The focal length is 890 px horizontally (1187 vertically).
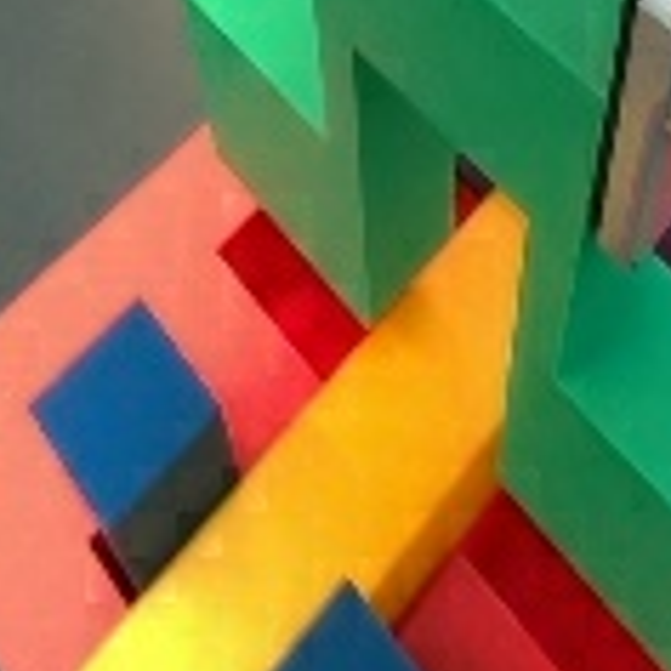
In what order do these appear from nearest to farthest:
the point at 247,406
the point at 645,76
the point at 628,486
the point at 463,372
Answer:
the point at 645,76 → the point at 628,486 → the point at 463,372 → the point at 247,406

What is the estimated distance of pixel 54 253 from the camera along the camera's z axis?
1.144 ft

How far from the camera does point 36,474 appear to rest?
10.05 inches

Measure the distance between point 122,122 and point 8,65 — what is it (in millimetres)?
58

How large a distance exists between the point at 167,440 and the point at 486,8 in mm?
104

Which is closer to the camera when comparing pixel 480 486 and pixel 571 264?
pixel 571 264

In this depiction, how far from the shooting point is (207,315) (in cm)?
27.0

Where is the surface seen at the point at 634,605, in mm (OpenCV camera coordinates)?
(61, 41, 178)

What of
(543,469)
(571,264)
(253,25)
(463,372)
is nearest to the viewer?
(571,264)

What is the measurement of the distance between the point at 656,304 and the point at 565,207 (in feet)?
0.142

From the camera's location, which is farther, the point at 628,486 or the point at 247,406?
the point at 247,406

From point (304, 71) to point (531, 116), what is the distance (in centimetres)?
8.1

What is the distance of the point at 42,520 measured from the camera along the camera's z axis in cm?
25.0

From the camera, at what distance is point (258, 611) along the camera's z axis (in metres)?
0.207

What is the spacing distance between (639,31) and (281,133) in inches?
4.47

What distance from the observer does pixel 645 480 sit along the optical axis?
15.2cm

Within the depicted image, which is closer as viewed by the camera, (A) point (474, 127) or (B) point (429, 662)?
(A) point (474, 127)

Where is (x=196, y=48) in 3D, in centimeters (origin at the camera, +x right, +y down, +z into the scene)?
(-3.4, -5.3, 22.0)

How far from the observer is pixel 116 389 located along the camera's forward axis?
0.658 ft

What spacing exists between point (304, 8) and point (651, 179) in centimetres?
11.1

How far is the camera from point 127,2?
1.303 feet

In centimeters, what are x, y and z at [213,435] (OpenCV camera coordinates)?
(-2.6, 1.6, 20.1)

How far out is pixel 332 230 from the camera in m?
0.210
